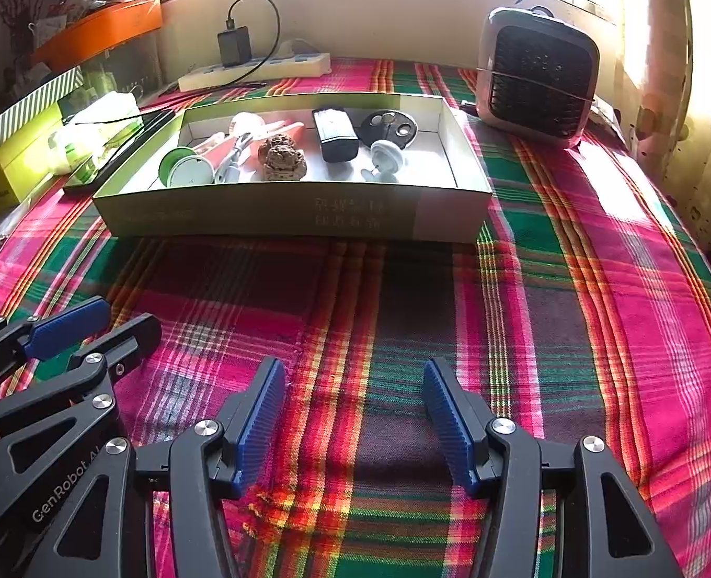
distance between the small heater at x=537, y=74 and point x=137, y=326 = 35cm
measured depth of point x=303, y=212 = 16cm
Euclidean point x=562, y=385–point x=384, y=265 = 11cm
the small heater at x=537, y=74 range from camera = 21cm
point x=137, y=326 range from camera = 12cm
